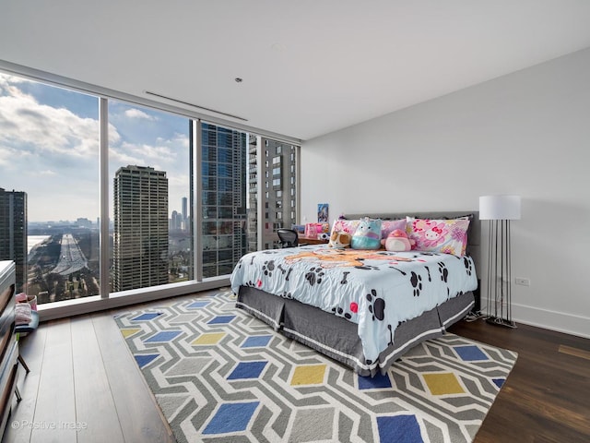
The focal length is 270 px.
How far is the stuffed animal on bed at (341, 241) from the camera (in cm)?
354.5
